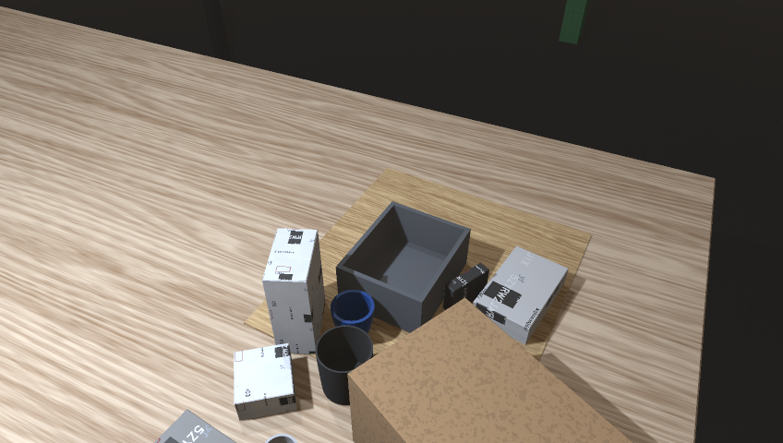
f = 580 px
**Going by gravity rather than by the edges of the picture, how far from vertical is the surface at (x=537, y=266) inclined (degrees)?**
90°

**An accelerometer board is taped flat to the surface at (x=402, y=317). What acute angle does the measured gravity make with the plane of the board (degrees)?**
0°

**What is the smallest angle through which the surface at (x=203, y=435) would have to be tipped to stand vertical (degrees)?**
90°

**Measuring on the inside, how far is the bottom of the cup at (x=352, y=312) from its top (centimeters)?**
4.0cm

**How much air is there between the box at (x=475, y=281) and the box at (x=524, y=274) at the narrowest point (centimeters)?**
0.4cm

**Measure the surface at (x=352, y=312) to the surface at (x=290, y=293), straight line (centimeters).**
10.8cm

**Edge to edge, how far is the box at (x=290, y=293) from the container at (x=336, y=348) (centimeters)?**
2.1cm

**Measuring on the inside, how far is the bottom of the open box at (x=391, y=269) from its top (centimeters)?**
5.3cm

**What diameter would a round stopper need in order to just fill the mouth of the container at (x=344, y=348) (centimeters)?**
5.2cm

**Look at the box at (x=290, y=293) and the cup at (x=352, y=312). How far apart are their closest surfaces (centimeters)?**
1.4cm

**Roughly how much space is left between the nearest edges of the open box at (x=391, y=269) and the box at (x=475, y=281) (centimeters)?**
0.4cm

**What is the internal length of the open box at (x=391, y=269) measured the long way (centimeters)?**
11.8cm

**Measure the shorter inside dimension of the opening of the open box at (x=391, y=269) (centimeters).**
9.4cm

